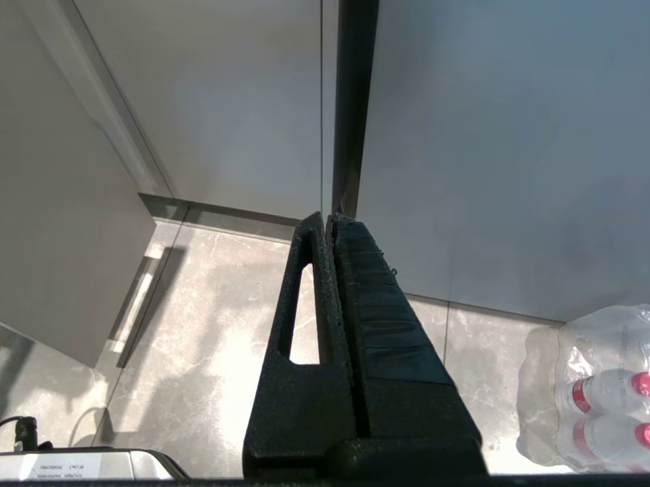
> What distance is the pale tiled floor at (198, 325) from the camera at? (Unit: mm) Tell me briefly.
The camera is separated from the pale tiled floor at (198, 325) by 850 mm.
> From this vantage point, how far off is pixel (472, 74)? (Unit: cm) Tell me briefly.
Seen from the camera, pixel (472, 74) lies at a depth of 42.4 cm.
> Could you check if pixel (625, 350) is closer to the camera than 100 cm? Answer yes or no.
yes
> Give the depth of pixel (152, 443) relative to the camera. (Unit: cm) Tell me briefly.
Measured from the camera, pixel (152, 443) is 75.7 cm away.
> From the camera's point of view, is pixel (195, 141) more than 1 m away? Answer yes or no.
no
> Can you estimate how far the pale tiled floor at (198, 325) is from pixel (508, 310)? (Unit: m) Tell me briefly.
The 3D distance between pixel (508, 310) and the pale tiled floor at (198, 325) comes to 0.602 m.
